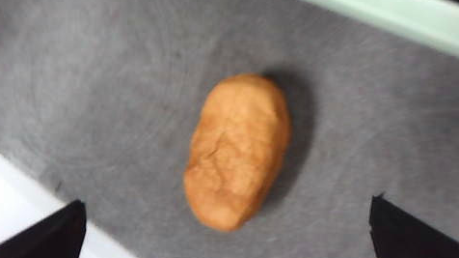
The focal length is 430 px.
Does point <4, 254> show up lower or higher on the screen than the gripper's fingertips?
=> Lower.
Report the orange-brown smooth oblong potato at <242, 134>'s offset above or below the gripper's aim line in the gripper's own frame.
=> Down by 3cm.
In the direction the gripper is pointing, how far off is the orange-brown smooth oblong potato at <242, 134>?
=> 11cm.
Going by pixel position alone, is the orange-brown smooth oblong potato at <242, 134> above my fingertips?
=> Yes.
